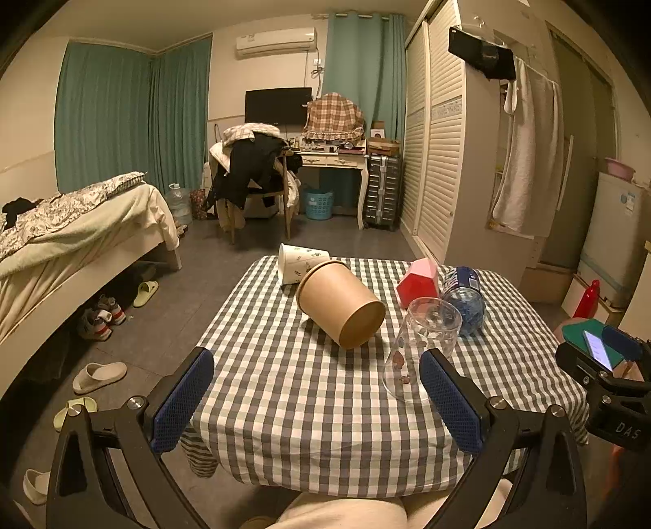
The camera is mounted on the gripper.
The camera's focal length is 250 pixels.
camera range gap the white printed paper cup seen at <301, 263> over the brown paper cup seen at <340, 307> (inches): 5.2
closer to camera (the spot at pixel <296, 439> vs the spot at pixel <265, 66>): spot at pixel <296, 439>
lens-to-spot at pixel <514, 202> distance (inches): 37.3
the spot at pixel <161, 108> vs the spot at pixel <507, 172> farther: spot at pixel <161, 108>
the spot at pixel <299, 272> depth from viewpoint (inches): 16.2
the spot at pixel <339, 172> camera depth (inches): 95.9
